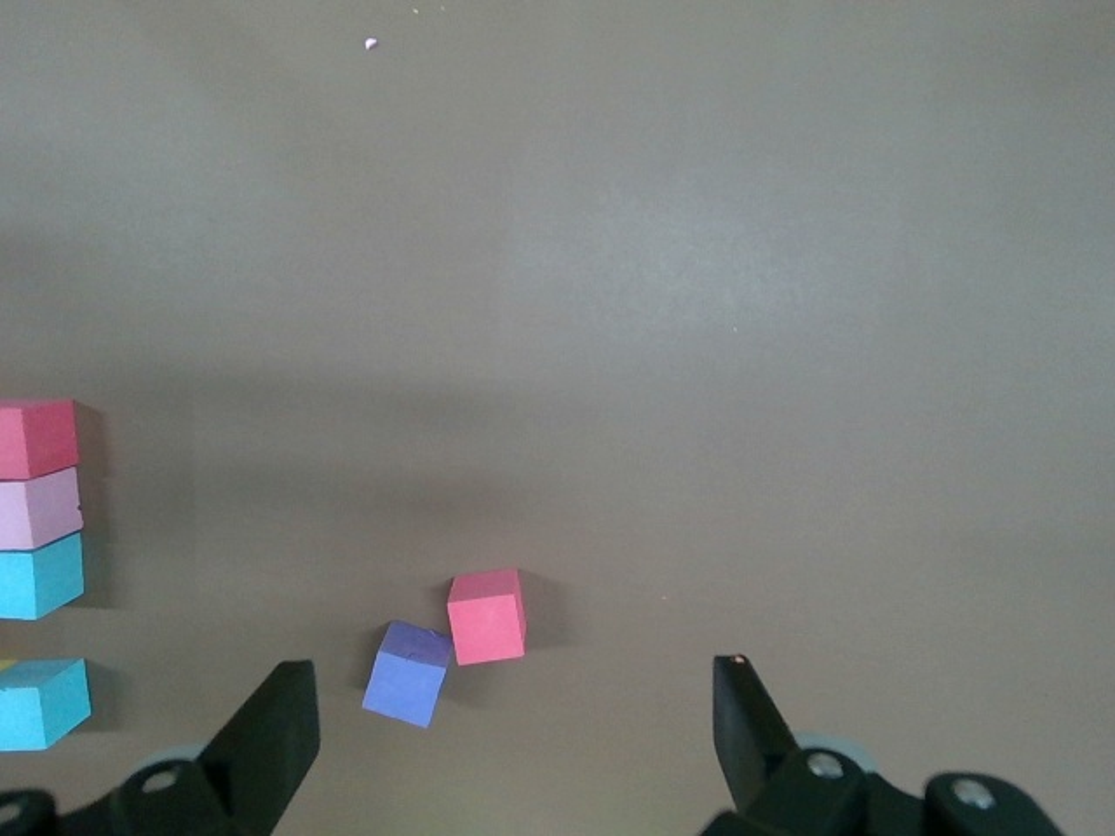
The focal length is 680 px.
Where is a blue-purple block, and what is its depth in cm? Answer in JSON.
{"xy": [412, 660], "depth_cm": 58.7}
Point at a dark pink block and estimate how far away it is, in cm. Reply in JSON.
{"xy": [37, 427], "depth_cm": 57.2}
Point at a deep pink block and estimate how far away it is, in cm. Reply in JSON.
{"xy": [485, 600], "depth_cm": 57.7}
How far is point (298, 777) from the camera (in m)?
0.137
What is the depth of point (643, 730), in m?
0.660
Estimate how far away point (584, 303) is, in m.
0.597
